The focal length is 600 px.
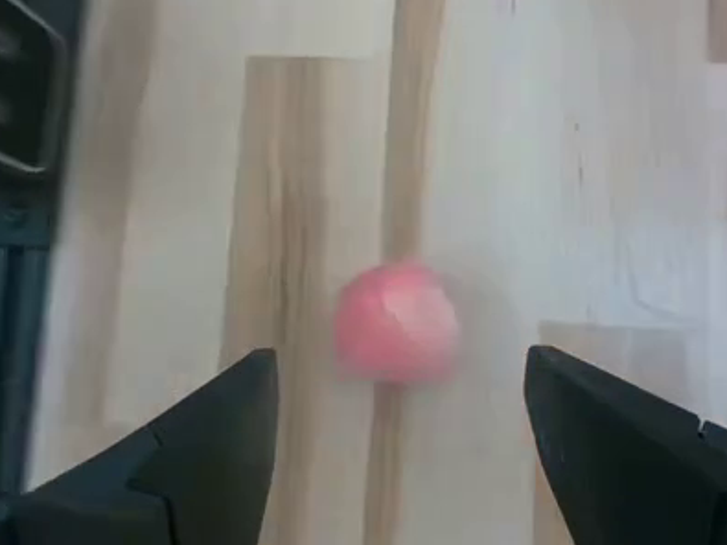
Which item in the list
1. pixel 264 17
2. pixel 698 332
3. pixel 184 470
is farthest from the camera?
pixel 264 17

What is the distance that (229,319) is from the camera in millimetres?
169

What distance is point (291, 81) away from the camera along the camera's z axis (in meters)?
0.176

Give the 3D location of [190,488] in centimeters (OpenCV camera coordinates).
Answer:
(-1.8, 2.3, 6.2)

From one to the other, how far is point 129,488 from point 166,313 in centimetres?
11.8

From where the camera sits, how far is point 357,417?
16.2cm

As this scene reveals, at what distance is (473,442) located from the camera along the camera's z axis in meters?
0.159

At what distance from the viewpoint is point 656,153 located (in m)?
0.164

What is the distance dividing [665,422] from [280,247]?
0.379ft

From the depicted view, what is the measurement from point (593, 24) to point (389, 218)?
3.15 inches

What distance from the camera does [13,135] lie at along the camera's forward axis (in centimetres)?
15.3

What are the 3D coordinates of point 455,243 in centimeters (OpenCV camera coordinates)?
(2.5, -0.8, 16.6)

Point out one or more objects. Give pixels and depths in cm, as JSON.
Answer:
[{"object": "pink toy fruit", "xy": [396, 323], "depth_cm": 13.9}]

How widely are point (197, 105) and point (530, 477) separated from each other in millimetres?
141

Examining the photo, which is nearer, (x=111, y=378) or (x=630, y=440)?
(x=630, y=440)

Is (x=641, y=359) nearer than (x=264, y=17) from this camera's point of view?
Yes

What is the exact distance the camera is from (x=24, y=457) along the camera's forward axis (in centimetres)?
16.9

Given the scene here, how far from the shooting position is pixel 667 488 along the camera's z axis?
0.068 metres
